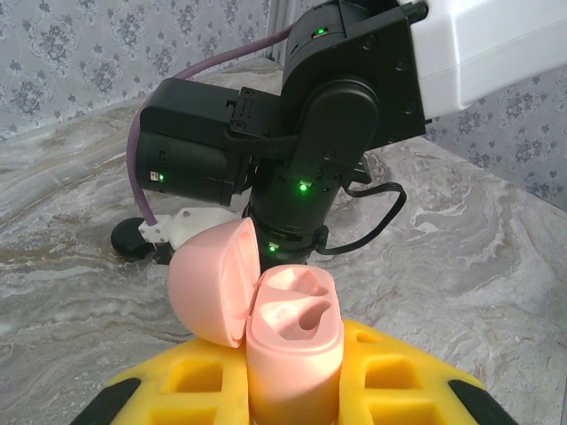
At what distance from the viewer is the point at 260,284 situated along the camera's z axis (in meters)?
0.089

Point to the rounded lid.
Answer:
(207, 284)

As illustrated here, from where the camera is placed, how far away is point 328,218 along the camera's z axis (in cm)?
47.1

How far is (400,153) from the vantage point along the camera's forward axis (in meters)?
0.615

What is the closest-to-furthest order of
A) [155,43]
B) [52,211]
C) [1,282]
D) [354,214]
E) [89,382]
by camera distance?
1. [89,382]
2. [1,282]
3. [52,211]
4. [354,214]
5. [155,43]

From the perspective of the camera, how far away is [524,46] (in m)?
0.150

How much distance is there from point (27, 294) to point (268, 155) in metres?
0.297

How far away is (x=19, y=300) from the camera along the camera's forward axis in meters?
0.326

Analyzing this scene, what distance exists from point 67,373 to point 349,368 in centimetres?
31.8

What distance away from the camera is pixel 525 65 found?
156 millimetres

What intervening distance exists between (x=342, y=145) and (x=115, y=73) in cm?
54.8

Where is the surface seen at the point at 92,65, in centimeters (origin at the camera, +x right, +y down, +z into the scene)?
(-30.6, -23.2, 53.9)

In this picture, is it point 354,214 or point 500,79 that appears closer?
point 500,79

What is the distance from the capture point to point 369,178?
0.711ft

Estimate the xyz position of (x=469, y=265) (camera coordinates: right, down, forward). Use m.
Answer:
(0.240, 0.069, 0.455)

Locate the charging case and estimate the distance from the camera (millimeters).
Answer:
[292, 354], 63 millimeters

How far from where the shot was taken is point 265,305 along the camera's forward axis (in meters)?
0.077

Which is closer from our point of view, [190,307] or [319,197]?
[190,307]

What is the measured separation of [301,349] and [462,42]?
147 millimetres
